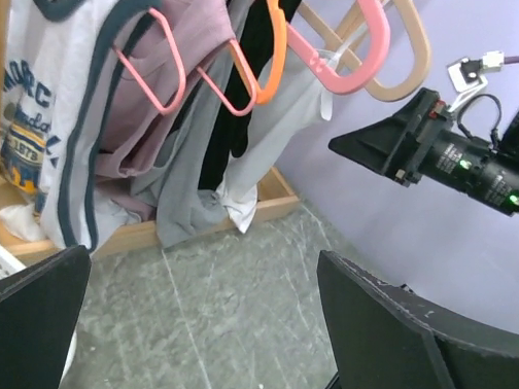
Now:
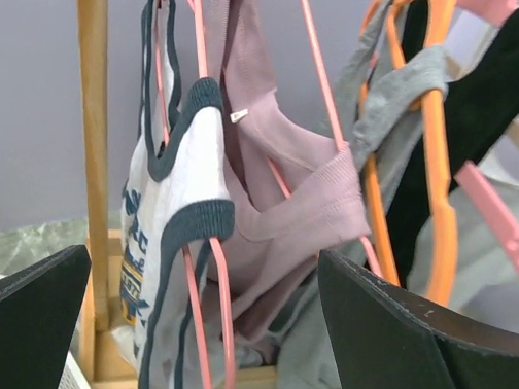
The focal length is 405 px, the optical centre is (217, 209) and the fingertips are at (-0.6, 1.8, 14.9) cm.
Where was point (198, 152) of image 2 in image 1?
out of view
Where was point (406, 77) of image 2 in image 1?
out of view
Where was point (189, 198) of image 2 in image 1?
out of view
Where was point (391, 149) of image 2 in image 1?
[237, 2]
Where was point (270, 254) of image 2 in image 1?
[160, 79]
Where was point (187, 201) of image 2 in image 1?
out of view
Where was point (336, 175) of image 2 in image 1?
out of view
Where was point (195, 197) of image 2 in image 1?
out of view
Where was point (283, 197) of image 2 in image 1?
[165, 37]
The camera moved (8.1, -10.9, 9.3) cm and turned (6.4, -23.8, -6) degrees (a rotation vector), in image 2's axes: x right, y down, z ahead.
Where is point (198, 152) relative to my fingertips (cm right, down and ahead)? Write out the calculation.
Same point in image 1: out of view, so can't triangulate
Depth by eye ≈ 17.9 cm
Right of the camera = (x - centre x) · depth / focal length = (198 - 217) · 17.9 / 405 = -0.8 cm
Down from the camera = (y - centre y) · depth / focal length = (152 - 209) · 17.9 / 405 = -2.5 cm
Offset = (right, down, depth) - fingertips = (-0.8, -2.5, 17.9) - (-0.6, 1.8, 14.9) = (-0.2, -4.3, 3.0) cm
Between the fingers? no
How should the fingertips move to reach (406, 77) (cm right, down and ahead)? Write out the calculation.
Same point in image 1: out of view, so can't triangulate
Depth by eye ≈ 23.8 cm
Right of the camera = (x - centre x) · depth / focal length = (406 - 217) · 23.8 / 405 = 11.1 cm
Down from the camera = (y - centre y) · depth / focal length = (77 - 209) · 23.8 / 405 = -7.8 cm
Offset = (right, down, depth) - fingertips = (11.1, -7.8, 23.8) - (-0.6, 1.8, 14.9) = (11.7, -9.6, 8.9) cm
Between the fingers? no
